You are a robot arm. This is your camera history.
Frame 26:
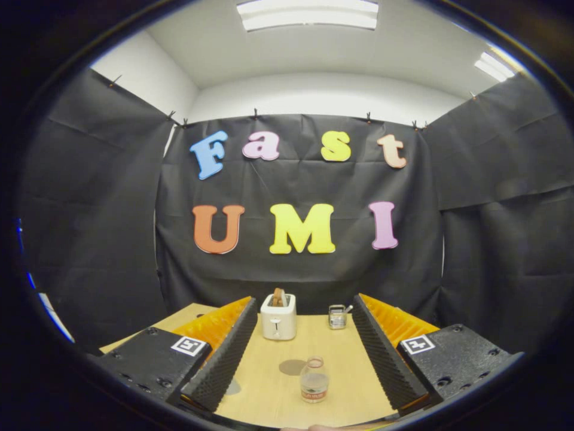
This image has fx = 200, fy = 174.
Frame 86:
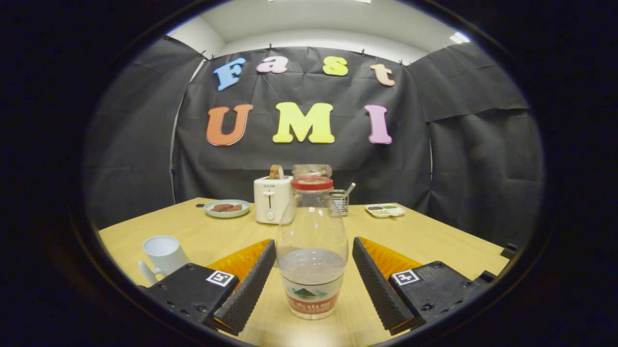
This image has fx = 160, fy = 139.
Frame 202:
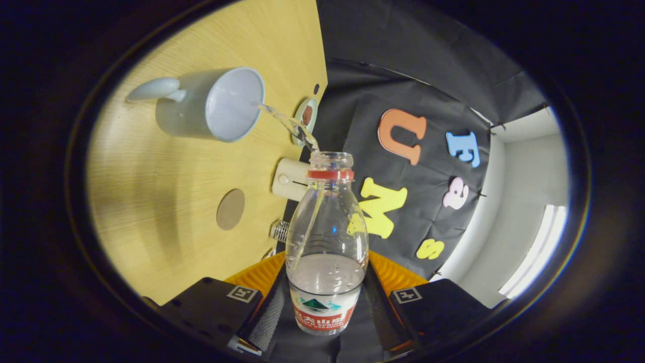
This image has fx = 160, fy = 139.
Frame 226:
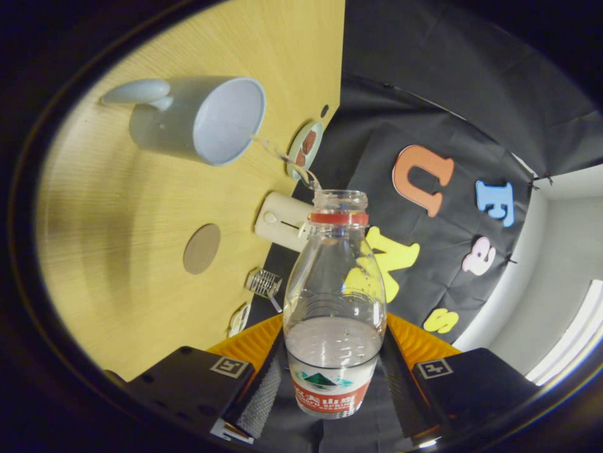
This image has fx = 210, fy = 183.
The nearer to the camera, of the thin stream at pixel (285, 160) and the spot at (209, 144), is the spot at (209, 144).
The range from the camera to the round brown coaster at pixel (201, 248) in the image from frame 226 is 31.7 centimetres.
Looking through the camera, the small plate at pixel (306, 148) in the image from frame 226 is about 56.8 centimetres away.
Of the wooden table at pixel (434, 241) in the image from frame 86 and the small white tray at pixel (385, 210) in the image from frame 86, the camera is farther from the small white tray.
